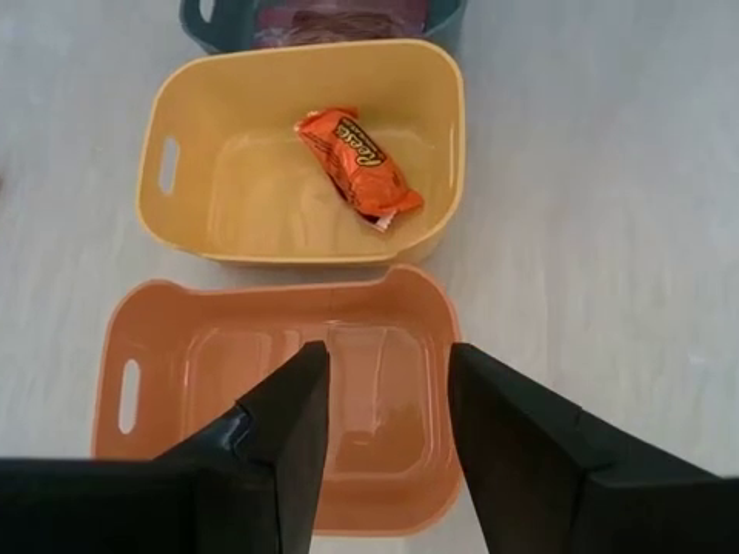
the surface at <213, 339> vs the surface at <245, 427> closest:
The surface at <245, 427>.
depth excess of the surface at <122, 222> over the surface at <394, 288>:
0.075 metres.
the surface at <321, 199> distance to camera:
0.281 metres.
